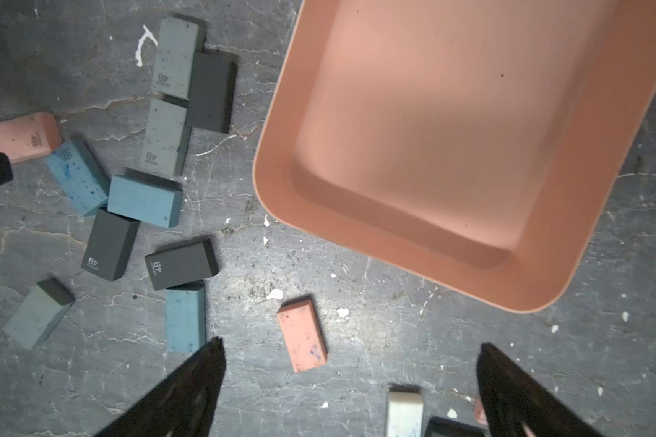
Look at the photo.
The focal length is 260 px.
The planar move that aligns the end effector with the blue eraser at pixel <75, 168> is 192 mm left and 32 mm up.
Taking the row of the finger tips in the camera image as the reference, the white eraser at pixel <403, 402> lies below it.
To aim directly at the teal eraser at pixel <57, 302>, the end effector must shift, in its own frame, down.
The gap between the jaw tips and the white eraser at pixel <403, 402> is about 132 mm.
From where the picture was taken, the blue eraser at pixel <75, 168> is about 175 mm away.
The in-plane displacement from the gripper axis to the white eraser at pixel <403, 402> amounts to 36 mm right and 118 mm down.
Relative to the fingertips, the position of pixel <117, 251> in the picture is higher.
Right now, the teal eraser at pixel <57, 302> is 235 mm from the gripper tips.
